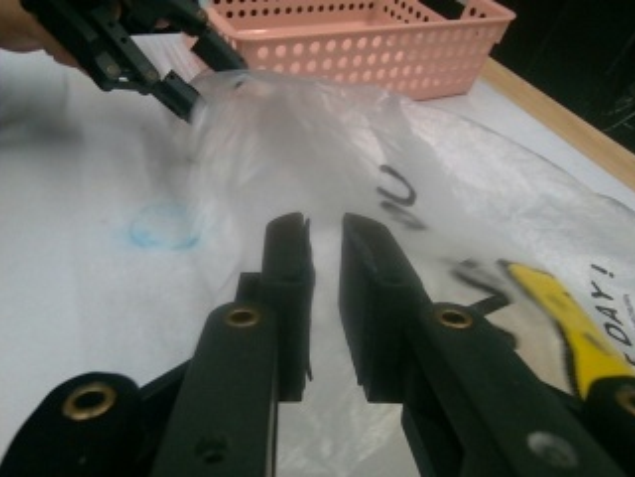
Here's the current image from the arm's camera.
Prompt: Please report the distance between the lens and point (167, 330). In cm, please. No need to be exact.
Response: around 23 cm

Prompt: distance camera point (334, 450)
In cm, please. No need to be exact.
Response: around 20 cm

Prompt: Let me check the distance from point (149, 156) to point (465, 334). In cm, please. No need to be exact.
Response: around 31 cm

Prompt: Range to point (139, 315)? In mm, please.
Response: around 236 mm

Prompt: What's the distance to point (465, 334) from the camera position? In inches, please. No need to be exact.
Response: around 3 in

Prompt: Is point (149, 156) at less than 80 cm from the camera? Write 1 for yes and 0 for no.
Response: 1

